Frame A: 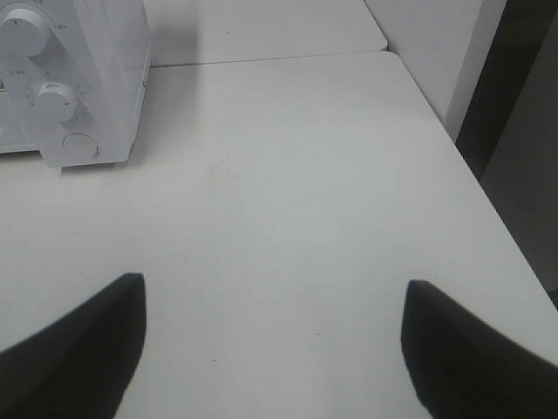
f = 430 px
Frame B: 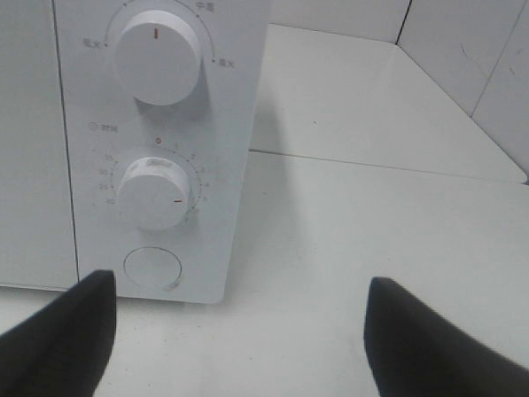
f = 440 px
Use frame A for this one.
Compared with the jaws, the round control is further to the left in the image.
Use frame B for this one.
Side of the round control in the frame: left.
